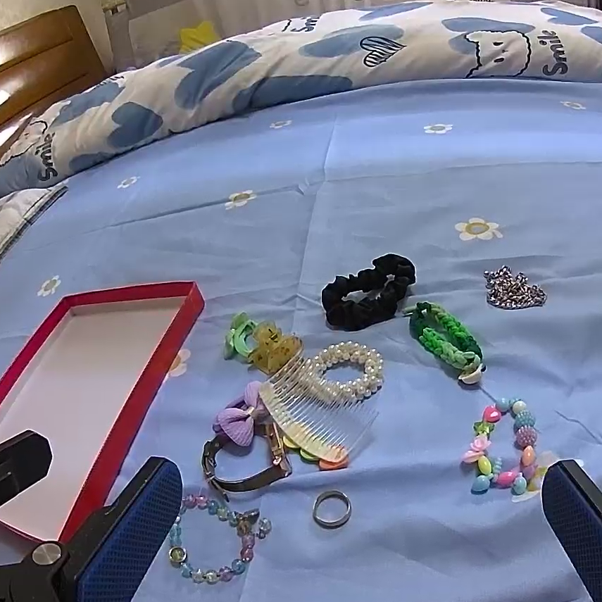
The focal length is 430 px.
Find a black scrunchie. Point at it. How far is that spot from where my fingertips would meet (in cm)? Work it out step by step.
Where the fingertips would meet: at (363, 456), depth ≈ 12.9 cm
Black scrunchie: at (391, 277), depth ≈ 39.0 cm
Forward = object depth - fingertip depth = 39.0 - 12.9 = 26.1 cm
Right of the fingertips ≈ 2.7 cm
Down from the fingertips ≈ -9.0 cm
Distance = √(forward² + right² + down²) = √(26.1² + 2.7² + (-9.0)²) = 27.7 cm
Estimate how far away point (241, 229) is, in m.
0.516
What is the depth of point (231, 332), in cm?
36.6
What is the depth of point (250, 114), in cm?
87.8
